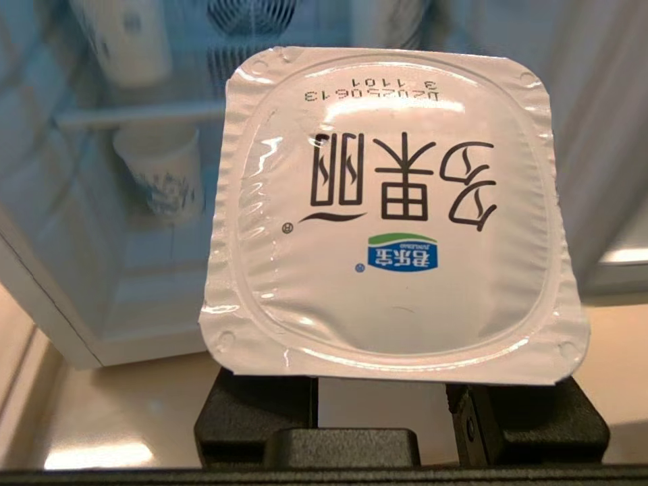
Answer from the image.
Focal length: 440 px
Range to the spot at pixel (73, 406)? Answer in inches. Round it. It's about 15 in away.
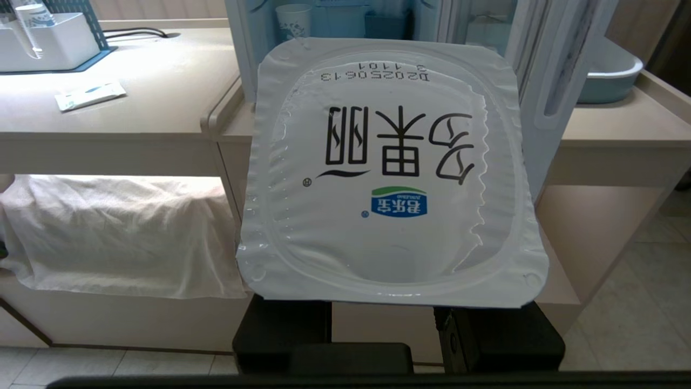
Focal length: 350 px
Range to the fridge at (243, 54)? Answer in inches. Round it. It's about 24 in away.
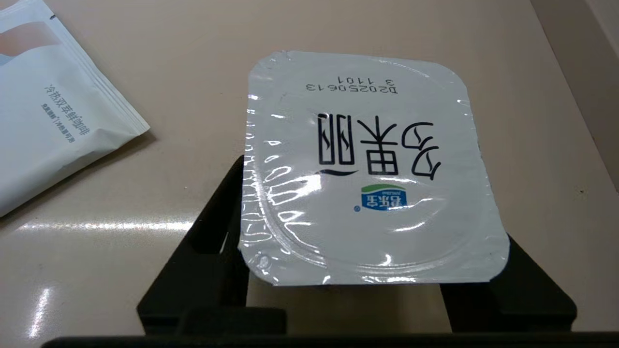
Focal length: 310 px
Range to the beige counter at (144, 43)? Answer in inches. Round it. It's about 6 in away.
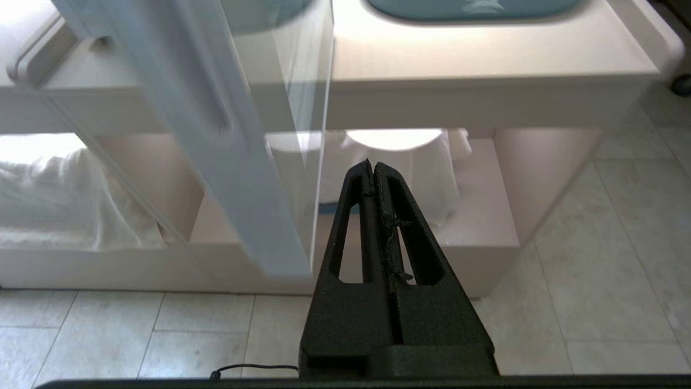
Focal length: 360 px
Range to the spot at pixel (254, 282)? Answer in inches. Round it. It's about 44 in away.
